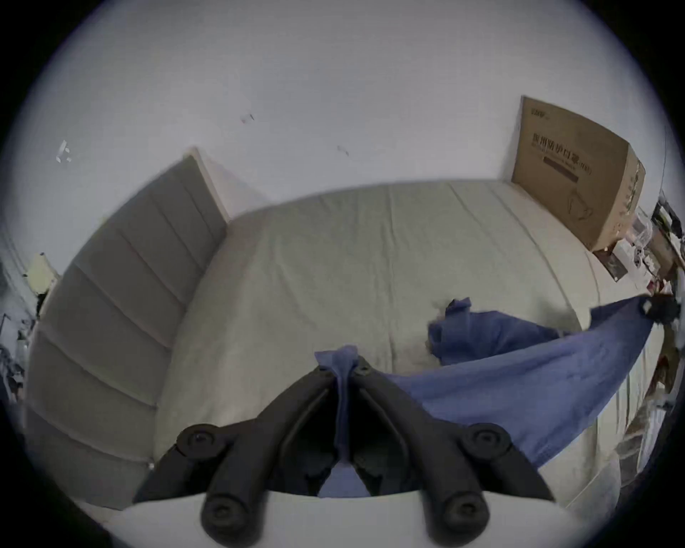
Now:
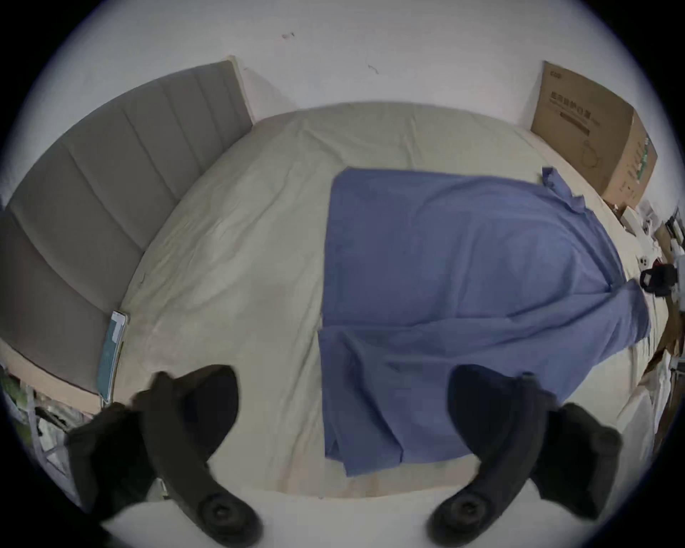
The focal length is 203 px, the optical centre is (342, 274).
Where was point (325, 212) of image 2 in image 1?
hidden
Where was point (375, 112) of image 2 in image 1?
[348, 216]
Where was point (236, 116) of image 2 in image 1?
[208, 225]
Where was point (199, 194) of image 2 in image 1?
[188, 351]
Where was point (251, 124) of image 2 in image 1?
[225, 225]
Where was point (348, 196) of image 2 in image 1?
hidden
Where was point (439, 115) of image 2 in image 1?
[416, 205]
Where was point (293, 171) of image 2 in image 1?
[270, 351]
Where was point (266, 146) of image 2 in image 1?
[240, 286]
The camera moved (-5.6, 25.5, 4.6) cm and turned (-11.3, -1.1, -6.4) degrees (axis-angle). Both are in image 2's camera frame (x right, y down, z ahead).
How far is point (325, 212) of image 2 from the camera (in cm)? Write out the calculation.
Match in image 1: hidden, so can't triangulate
Depth ≈ 27.0 cm
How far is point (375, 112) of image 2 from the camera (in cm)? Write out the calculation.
Match in image 1: (348, 216)
Lens distortion: too large to triangulate
Depth ≈ 55.1 cm
